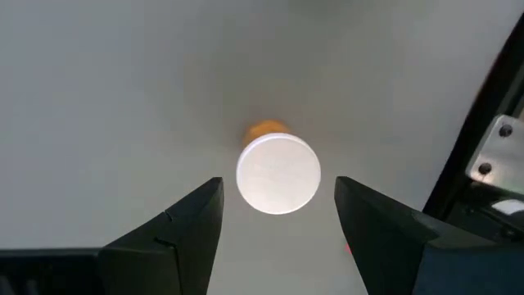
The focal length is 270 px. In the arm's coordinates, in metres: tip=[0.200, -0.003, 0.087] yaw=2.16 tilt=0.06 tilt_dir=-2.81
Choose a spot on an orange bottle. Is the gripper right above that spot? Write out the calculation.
Orange bottle: at (277, 172)
Spot straight below the gripper: (279, 160)
Offset right in the picture ≈ -0.001 m
Offset up in the picture ≈ -0.007 m
Picture right, in the arm's axes = (cos(yaw), sin(yaw)) = (cos(2.16), sin(2.16)) = (-0.556, 0.831)
Picture up, in the arm's axes = (-sin(yaw), cos(yaw)) = (-0.831, -0.556)
Move = offset right × picture right + offset up × picture up = -0.001 × (-0.556, 0.831) + (-0.007) × (-0.831, -0.556) = (0.006, 0.003) m
New position = tip + move = (0.200, -0.003) + (0.006, 0.003) = (0.206, 0.000) m
Length of the move = √(0.006² + 0.003²) = 0.007 m
Lined up (within 0.02 m)? 0.007 < 0.02, so yes
